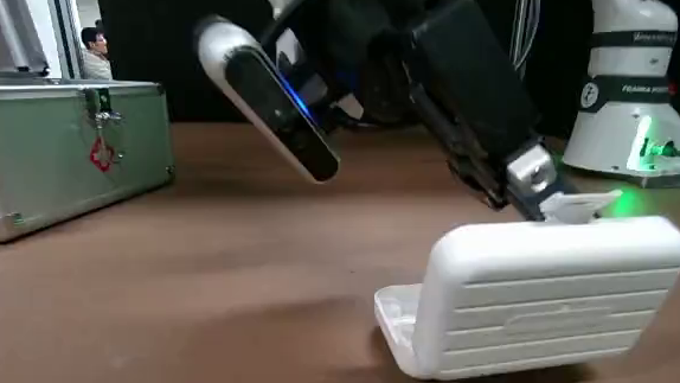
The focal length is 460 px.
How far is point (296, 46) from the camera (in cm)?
23.6
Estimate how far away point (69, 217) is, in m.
0.43
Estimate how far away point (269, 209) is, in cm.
49.8
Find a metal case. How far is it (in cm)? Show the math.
Pixel: (81, 144)
Opposite edges: (84, 81), (84, 212)
Size in pixels = 212 − 81 = 131 px
Physical size ≈ 12.3 cm
Depth = focal length × physical size / size in pixels = 460 × 12.3 / 131 = 43.2 cm
